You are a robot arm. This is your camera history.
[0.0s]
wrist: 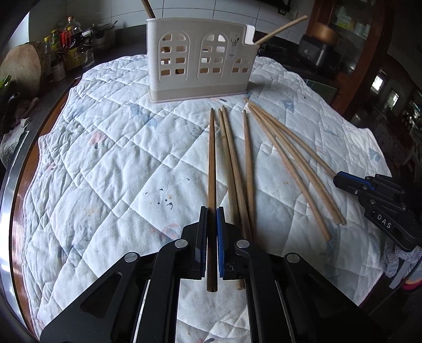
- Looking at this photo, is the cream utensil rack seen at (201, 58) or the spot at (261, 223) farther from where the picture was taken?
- the cream utensil rack seen at (201, 58)
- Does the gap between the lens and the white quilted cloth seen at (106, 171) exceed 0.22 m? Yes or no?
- no
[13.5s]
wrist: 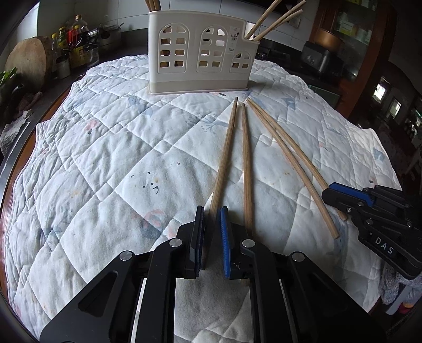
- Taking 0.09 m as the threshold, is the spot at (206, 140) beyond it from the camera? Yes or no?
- yes
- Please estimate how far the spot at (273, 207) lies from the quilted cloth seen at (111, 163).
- 0.16 m
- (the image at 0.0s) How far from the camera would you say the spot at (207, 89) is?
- 0.26 m
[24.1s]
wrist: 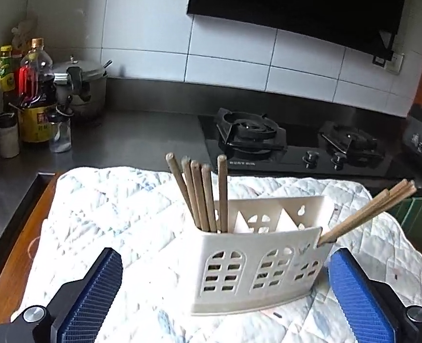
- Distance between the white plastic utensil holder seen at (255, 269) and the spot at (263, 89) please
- 0.97 m
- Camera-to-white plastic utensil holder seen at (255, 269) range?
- 0.33 m
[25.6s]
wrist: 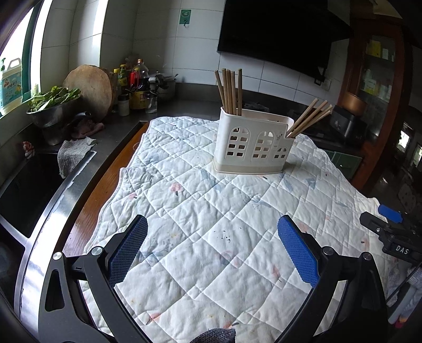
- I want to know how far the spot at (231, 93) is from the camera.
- 0.27 m
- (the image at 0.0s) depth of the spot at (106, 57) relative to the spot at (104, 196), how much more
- 0.35 m
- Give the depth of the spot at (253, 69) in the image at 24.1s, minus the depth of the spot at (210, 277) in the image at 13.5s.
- 1.04 m
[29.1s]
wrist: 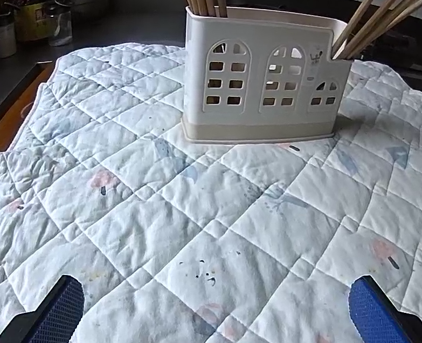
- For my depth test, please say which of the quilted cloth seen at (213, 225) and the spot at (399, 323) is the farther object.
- the quilted cloth seen at (213, 225)
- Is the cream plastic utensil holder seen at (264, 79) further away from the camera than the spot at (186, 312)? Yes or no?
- yes
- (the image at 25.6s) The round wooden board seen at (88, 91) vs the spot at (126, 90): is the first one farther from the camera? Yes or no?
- no
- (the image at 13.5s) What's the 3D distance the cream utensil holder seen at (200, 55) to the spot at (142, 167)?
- 0.19 m
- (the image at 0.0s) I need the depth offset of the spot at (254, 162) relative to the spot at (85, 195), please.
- 0.06 m
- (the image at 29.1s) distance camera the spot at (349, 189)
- 0.33 m
